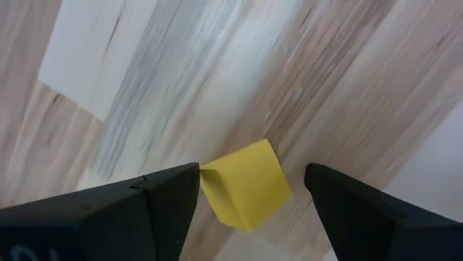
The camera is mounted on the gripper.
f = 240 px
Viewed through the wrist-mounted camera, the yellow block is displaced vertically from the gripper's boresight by 0.4 cm down.
